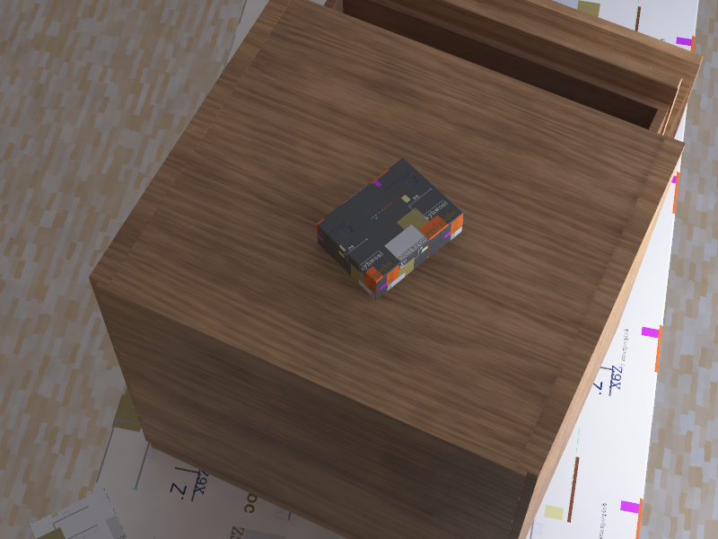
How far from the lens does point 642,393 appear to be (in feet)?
4.60

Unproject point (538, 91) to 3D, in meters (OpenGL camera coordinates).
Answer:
(0.150, 0.149, -1.169)

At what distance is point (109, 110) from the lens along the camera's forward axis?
2.30 meters

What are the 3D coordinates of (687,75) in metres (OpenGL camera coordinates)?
(0.335, 0.197, -1.427)

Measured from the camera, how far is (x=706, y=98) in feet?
7.59

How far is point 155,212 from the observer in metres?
1.11

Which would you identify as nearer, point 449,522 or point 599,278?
point 599,278

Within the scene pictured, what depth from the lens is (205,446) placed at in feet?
4.24

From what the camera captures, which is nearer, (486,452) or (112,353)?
(486,452)

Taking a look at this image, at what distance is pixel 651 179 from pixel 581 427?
34.6 centimetres

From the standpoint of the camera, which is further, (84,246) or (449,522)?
(84,246)

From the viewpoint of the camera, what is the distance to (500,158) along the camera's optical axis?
44.74 inches

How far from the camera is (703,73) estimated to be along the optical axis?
7.669 ft

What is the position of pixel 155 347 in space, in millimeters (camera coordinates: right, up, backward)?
(-165, -63, -1134)

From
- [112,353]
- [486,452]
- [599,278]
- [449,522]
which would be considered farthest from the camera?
[112,353]

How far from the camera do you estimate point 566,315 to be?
106.8cm

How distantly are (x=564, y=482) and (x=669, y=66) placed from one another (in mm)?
436

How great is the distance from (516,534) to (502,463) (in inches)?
5.40

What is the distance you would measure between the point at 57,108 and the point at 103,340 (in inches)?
17.26

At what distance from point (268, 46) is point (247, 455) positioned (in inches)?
14.36

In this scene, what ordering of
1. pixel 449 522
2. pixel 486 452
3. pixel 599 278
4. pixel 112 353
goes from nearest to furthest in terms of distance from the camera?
1. pixel 486 452
2. pixel 599 278
3. pixel 449 522
4. pixel 112 353

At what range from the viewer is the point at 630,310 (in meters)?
1.45

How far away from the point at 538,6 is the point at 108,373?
0.94 m
